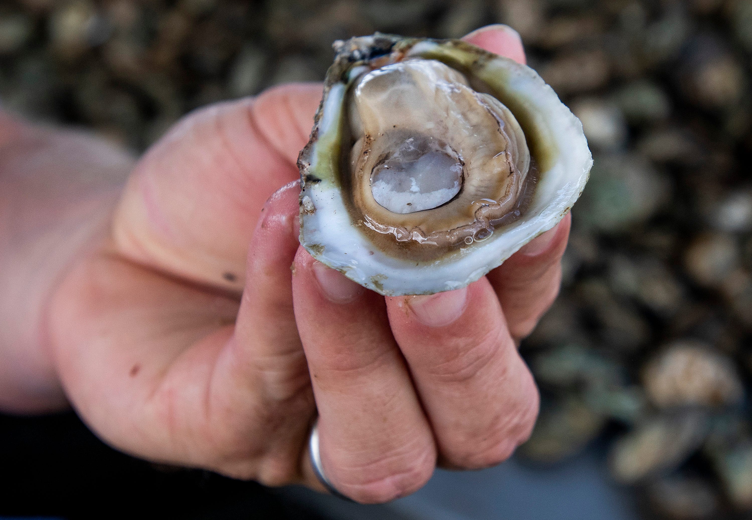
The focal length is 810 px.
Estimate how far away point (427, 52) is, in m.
0.164
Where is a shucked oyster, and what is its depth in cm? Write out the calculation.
Pixel: (433, 162)
Opposite edges: (300, 198), (580, 124)
Apparent size = sqrt((580 - 300)^2 + (198 - 124)^2) = 290 px
Actual size ≈ 5.5 cm
Distance = focal length * actual size / apparent size = 810 * 5.5 / 290 = 15.4 cm
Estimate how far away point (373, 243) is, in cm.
14.9
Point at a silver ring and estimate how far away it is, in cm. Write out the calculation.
Pixel: (318, 463)
Opposite edges: (313, 423), (335, 496)
Apparent size = sqrt((335 - 313)^2 + (496 - 423)^2) = 76 px
Actual size ≈ 1.7 cm
Distance = focal length * actual size / apparent size = 810 * 1.7 / 76 = 18.1 cm
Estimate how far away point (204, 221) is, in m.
0.203
